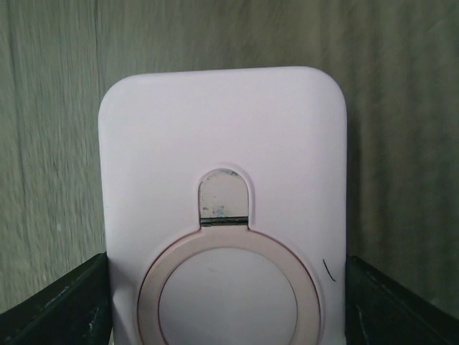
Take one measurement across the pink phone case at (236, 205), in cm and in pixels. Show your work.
True size ≈ 7.4 cm
Endpoints: (103, 205), (346, 205)
Size in pixels = 346 - 103 = 243 px
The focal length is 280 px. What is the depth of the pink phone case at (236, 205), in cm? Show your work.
Distance = focal length * true size / size in pixels = 280 * 7.4 / 243 = 8.5 cm
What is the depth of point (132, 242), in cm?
8.5
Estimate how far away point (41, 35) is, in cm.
12.8
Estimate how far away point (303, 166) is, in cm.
8.3
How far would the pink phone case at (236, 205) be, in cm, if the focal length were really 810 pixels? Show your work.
Distance = focal length * true size / size in pixels = 810 * 7.4 / 243 = 24.7 cm
